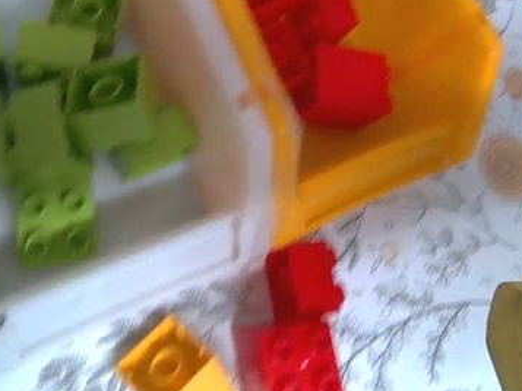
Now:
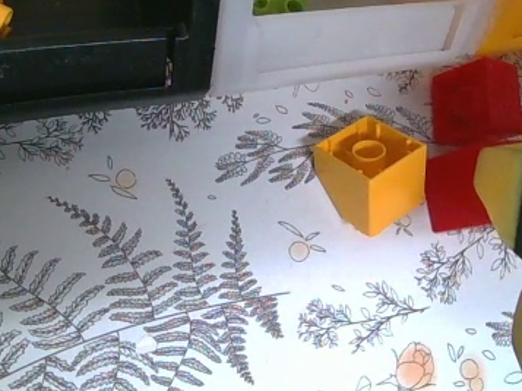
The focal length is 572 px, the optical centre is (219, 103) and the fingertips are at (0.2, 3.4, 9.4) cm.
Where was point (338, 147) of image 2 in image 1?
[139, 363]
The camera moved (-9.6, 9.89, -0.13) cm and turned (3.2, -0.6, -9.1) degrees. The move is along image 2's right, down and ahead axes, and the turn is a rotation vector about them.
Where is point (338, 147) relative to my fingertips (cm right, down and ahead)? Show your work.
Same point in image 1: (139, 363)
Lens distortion: small
With the camera's turn undone = (139, 363) rotated by (-3.2, 0.6, 9.1) degrees = (99, 386)
Parallax in x = 99 - 338 = -239 px
Pixels from centre = 99 - 219 = -120 px
Depth = (focal length * move right - pixels from centre * move ahead) / parallax = (572 * (-9.6) - (-120) * (-0.13)) / (-239) = (-5491.2 - 15.6) / (-239) = -5506.8 / (-239) = 23.0 cm
Right of the camera = (x - centre x) * depth / focal length = (338 - 219) * 23.0 / 572 = 4.8 cm
Down from the camera = (y - centre y) * depth / focal length = (147 - 103) * 23.0 / 572 = 1.8 cm
From the fingertips = (right, down, depth) - fingertips = (4.8, 1.8, 23.0) - (0.2, 3.4, 9.4) = (4.6, -1.6, 13.6) cm
Would closing now pinch that exact spot? no
